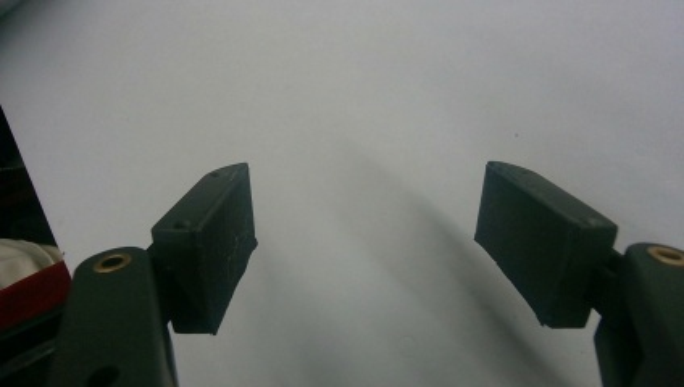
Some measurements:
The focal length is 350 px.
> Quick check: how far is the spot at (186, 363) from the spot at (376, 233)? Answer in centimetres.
9.4
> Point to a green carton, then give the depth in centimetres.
not found
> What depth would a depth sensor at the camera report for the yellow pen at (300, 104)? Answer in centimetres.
no yellow pen in view
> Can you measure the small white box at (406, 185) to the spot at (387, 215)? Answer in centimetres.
no small white box in this image
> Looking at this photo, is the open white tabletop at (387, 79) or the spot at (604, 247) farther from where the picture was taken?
open white tabletop at (387, 79)
